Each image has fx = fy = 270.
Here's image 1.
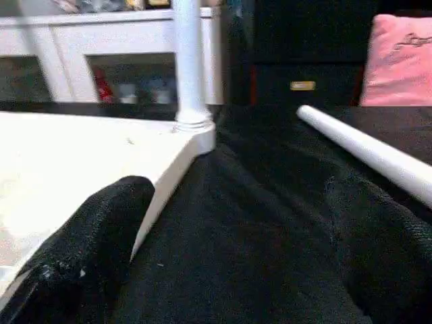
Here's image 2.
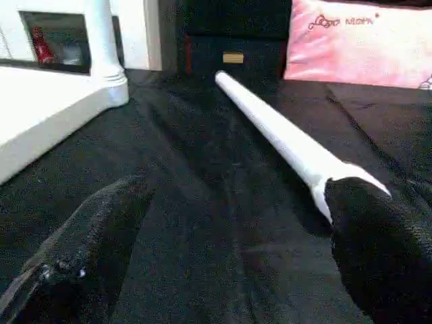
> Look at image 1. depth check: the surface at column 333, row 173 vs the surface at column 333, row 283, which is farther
That's the surface at column 333, row 173.
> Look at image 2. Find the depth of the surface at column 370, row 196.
Somewhere near 0.075 m.
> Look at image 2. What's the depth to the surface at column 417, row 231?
It's roughly 0.061 m from the lens.
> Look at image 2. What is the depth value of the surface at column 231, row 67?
Estimated at 0.772 m.
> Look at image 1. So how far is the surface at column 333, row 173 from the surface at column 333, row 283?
I get 0.166 m.
